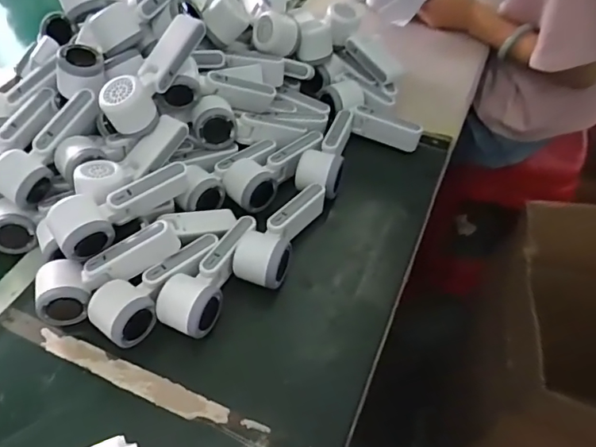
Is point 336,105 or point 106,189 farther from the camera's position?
point 336,105

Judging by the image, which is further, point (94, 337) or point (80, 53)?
point (80, 53)

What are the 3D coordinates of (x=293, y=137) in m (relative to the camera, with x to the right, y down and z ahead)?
(-0.009, -0.120, 0.707)

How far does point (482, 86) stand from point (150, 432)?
88.3cm

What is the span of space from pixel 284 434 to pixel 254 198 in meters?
0.29

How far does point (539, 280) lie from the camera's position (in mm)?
1291

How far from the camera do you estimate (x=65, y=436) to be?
1.450 feet

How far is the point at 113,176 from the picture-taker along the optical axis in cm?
55.5

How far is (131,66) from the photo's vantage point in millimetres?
644

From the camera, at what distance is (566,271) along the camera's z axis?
121.4 cm

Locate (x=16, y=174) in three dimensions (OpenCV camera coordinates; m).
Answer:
(-0.340, -0.060, 0.559)

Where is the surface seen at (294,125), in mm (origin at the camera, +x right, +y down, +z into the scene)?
(-9, -140, 723)

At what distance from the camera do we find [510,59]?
93.7 centimetres

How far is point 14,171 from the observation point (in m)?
0.56

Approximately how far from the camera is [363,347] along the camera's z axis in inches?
20.56

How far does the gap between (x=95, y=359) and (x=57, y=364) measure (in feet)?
0.13

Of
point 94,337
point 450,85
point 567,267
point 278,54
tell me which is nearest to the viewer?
point 94,337

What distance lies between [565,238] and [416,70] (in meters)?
0.54

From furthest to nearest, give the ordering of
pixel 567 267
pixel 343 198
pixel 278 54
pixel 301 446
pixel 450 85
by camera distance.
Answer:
pixel 567 267 → pixel 450 85 → pixel 278 54 → pixel 343 198 → pixel 301 446

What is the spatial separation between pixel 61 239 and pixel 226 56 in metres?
0.38

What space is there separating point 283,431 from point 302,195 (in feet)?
0.95

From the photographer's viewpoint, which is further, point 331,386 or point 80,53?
point 80,53

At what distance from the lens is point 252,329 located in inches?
21.00
